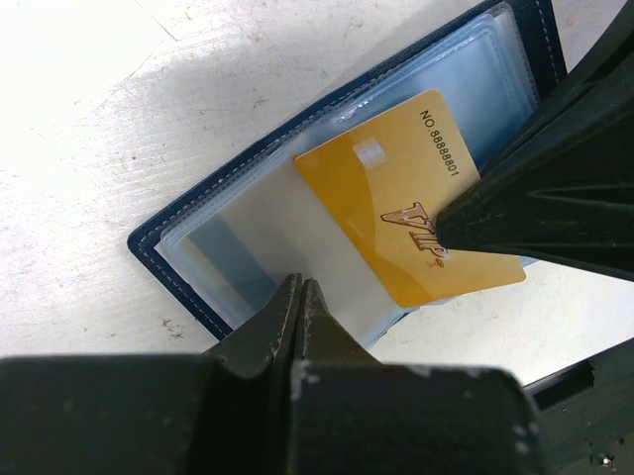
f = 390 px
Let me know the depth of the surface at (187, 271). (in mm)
140 mm.
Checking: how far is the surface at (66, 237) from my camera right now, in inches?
5.1 in.
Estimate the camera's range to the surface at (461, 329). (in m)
0.198 m.
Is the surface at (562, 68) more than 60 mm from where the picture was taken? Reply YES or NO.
YES.
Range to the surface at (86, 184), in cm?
12.5 cm.
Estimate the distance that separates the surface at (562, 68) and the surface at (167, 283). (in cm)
15.6 cm.
